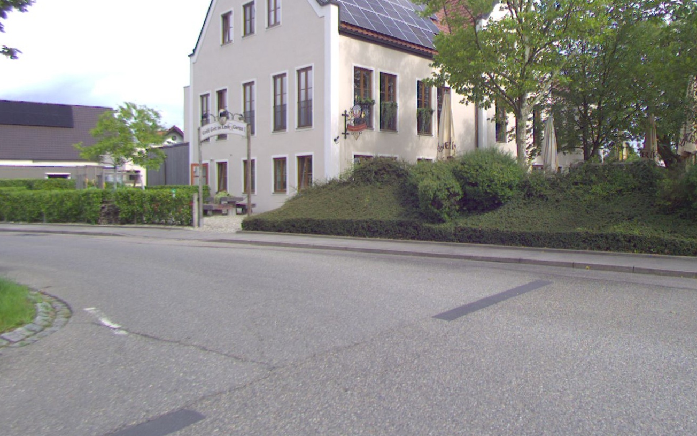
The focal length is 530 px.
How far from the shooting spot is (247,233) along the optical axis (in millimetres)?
15234

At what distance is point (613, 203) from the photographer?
1079 cm

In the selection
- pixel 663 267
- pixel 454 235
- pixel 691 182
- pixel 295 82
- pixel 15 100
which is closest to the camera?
pixel 663 267

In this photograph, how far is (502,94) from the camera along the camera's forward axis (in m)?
17.3

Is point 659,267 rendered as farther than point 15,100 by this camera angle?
No

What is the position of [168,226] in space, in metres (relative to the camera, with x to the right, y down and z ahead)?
(-5.67, 0.24, 17.57)

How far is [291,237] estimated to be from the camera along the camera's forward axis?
14026mm

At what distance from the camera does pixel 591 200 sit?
36.3 ft

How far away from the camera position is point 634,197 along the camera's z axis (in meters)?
10.7

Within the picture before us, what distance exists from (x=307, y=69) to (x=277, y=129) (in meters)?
3.09

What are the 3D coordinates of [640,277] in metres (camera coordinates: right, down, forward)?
(4.62, 0.92, 8.09)

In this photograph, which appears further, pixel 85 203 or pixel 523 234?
pixel 85 203

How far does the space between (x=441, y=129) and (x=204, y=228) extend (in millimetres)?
8122

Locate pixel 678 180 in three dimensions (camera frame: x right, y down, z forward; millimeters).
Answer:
(6527, -704, 9933)

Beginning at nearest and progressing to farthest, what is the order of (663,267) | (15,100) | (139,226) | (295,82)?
(663,267) → (139,226) → (295,82) → (15,100)

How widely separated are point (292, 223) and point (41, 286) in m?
7.30

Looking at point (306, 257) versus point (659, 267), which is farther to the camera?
point (306, 257)

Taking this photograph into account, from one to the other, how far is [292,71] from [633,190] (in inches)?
588

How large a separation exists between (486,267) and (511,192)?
3393 mm

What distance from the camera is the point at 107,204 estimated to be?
1996 cm

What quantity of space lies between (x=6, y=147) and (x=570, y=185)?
4335 cm

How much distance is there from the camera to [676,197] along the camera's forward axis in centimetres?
1026

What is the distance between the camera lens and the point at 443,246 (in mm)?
11487
